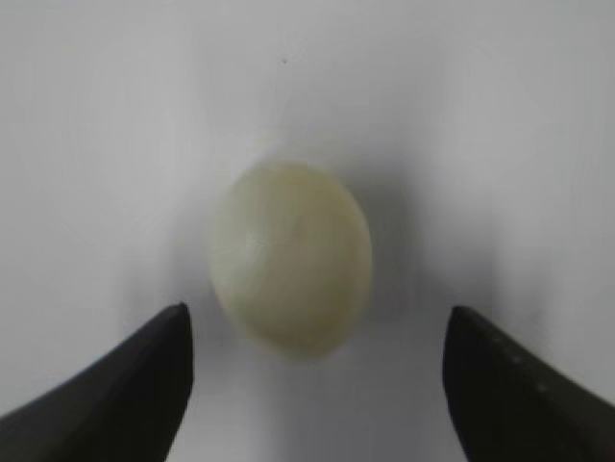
> Sideways move to line up with the egg @ (290, 272), please. In inches, please.
left: 0.3
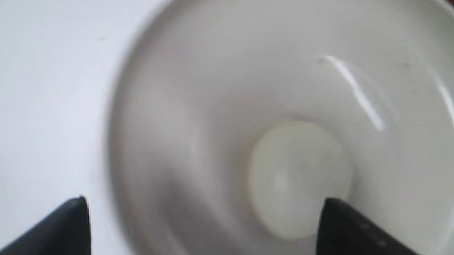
> Sideways move to line up with the egg @ (297, 177), please. In inches, please.
right: 2.1
